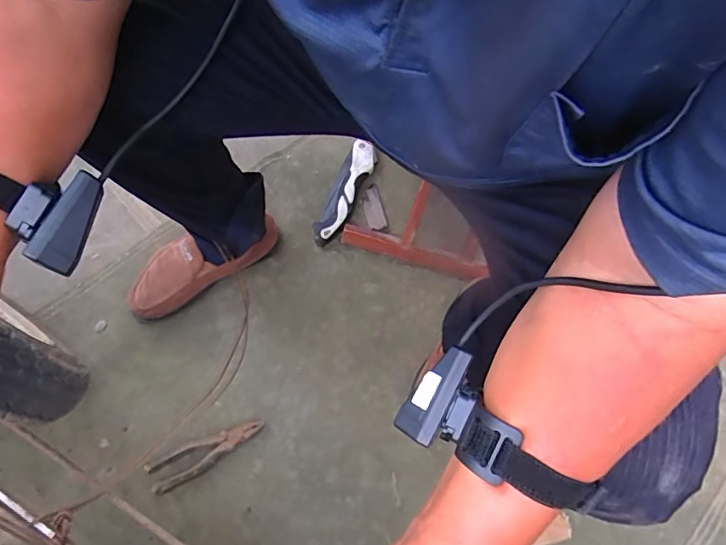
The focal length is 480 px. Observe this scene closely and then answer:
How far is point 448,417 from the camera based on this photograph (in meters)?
0.321

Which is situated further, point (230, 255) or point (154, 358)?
point (154, 358)

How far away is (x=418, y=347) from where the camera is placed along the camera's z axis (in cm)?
78.1

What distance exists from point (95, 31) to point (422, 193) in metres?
0.530

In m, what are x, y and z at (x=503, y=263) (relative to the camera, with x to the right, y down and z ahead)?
(0.123, -0.008, 0.428)

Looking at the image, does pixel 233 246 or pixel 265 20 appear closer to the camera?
pixel 265 20

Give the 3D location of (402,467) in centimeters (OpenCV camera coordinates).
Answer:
(5.6, 28.1, 69.8)

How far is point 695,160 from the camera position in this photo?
0.197m

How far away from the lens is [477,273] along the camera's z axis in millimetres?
832

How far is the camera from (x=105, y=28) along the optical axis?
30.4cm

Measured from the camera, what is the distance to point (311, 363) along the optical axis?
0.738 meters

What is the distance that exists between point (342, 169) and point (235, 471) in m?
0.529

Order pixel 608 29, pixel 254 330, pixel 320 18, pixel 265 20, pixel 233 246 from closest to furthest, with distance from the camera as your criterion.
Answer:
1. pixel 608 29
2. pixel 320 18
3. pixel 265 20
4. pixel 233 246
5. pixel 254 330

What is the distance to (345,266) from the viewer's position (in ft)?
2.671

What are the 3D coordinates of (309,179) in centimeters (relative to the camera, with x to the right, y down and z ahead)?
(-9.7, -16.8, 86.4)

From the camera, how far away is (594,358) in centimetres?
26.6

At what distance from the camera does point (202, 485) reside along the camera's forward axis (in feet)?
2.131

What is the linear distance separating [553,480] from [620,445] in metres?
0.041

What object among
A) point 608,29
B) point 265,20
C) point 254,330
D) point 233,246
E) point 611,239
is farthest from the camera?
point 254,330

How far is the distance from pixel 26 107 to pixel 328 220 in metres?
0.561

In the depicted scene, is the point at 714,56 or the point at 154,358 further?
the point at 154,358

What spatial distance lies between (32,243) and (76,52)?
124mm

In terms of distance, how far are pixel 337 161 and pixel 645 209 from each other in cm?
70.2
